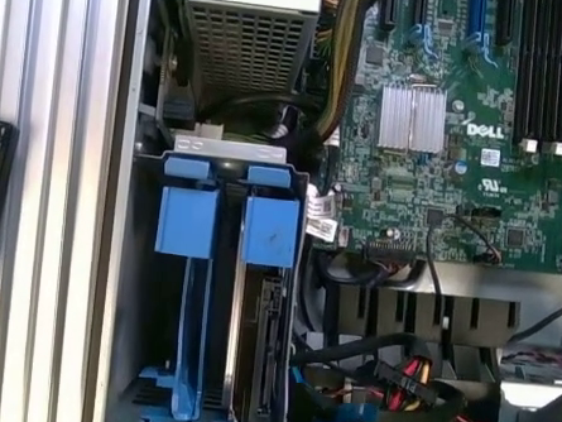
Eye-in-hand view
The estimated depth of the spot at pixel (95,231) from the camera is 0.341 m.
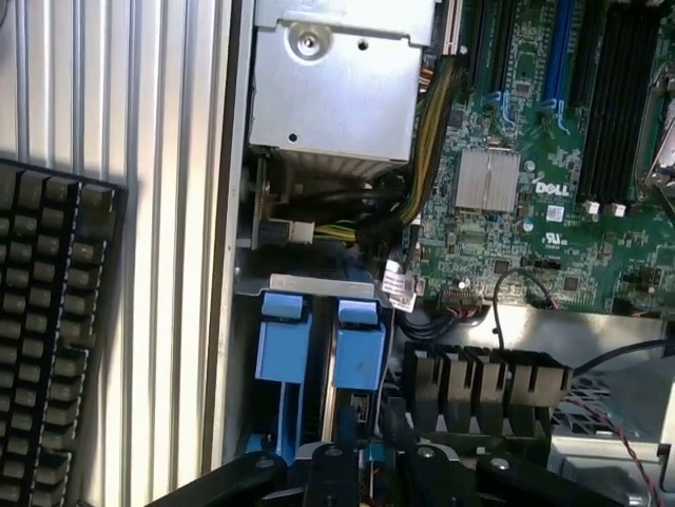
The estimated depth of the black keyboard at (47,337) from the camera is 0.297 m.
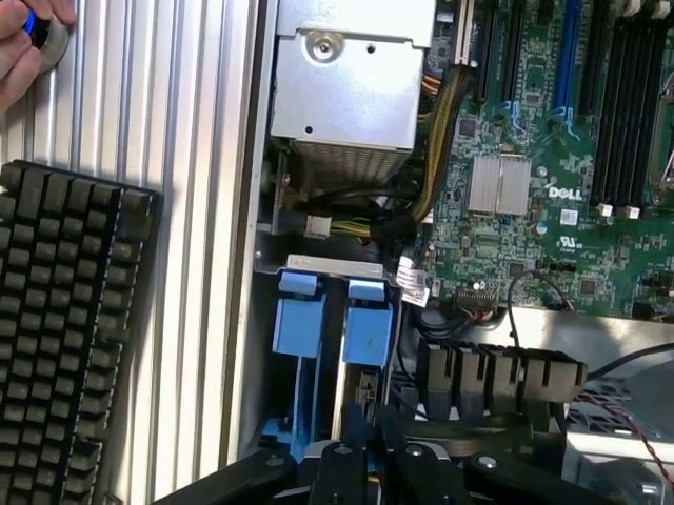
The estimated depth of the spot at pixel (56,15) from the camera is 0.318 m.
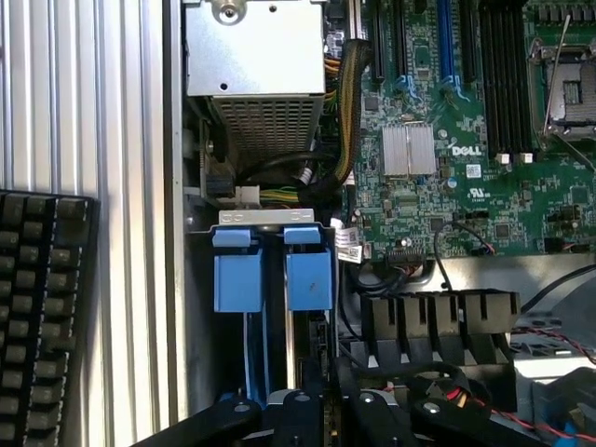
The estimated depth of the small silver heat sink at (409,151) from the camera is 0.304 m.
